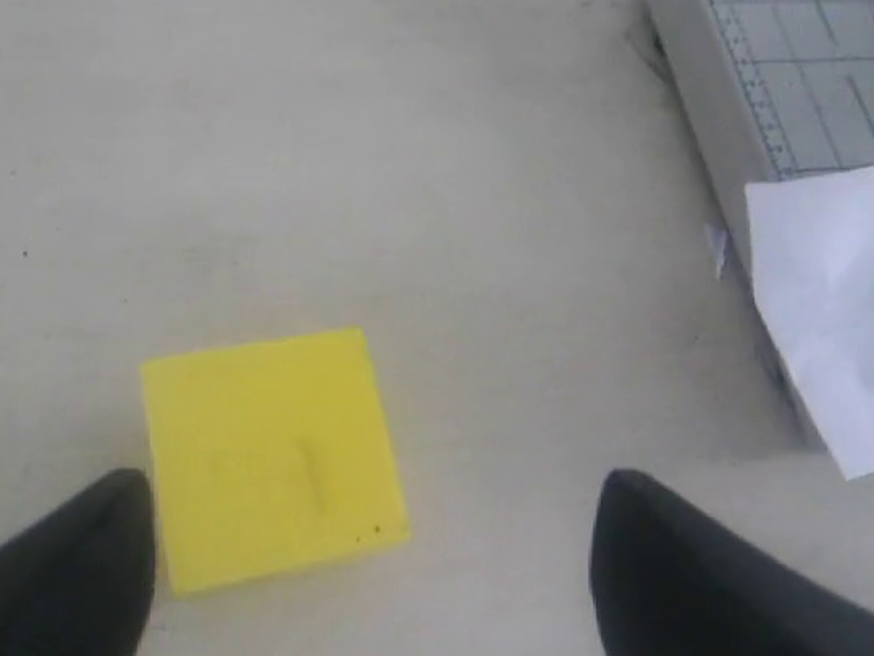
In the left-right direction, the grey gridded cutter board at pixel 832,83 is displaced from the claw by 173 millimetres right.
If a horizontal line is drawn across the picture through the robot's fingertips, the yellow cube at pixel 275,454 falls above it.
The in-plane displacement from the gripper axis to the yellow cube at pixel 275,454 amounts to 32 millimetres left and 23 millimetres down.
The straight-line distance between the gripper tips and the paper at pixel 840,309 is 222 millimetres.
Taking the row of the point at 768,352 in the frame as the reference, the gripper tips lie below it.
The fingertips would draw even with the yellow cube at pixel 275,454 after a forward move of 79 millimetres.
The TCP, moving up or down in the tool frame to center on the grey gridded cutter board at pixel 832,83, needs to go 60 millimetres up.
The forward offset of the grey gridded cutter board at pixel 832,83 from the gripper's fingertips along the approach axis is 236 millimetres.
